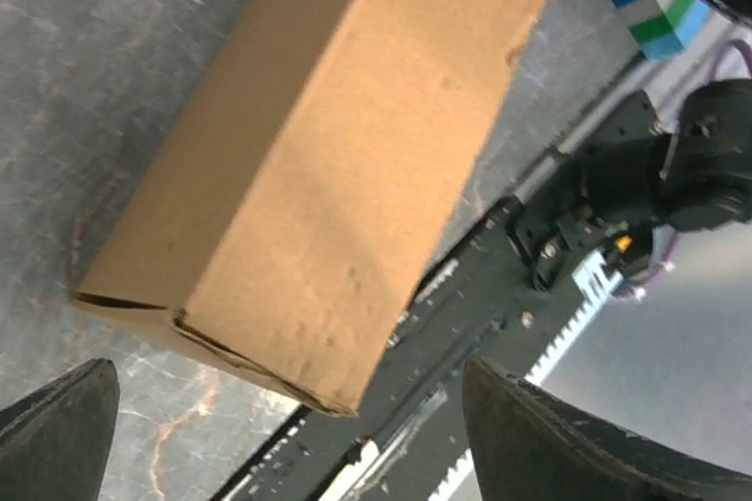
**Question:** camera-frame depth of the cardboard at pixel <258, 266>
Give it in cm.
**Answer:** The range from the camera to the cardboard at pixel <258, 266> is 16.5 cm.

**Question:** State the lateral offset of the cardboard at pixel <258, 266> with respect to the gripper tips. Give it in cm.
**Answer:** Seen from the wrist camera, the cardboard at pixel <258, 266> is offset from the fingertips by 0.8 cm to the left.

